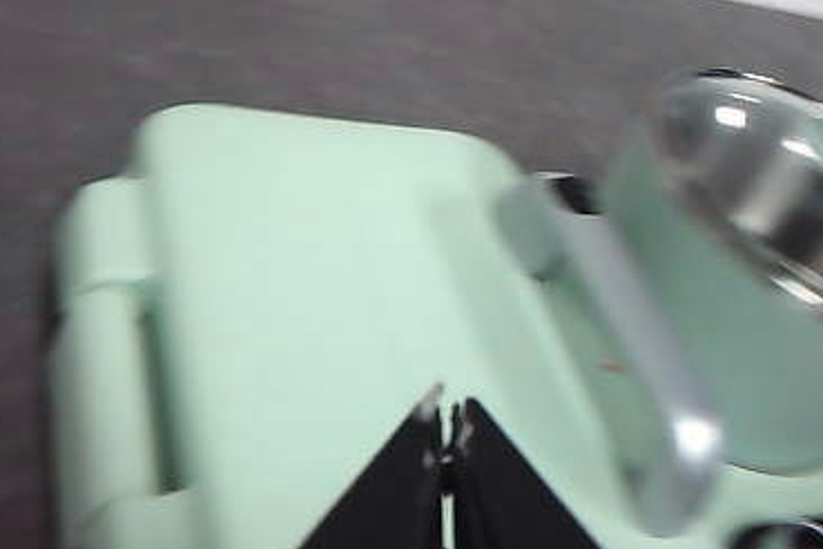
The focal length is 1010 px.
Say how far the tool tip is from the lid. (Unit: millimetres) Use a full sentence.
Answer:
Right now, the lid is 316 mm from the gripper tips.
